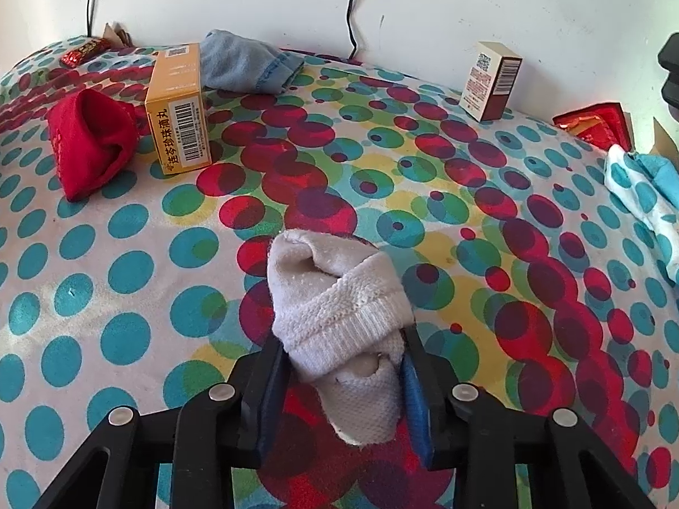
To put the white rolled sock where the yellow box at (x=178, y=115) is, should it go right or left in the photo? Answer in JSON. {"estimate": "left"}
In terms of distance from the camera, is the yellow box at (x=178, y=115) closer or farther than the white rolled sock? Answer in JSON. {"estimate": "farther"}
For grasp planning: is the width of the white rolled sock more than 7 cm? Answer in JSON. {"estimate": false}
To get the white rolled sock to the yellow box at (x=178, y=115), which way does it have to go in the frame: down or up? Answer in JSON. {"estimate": "up"}
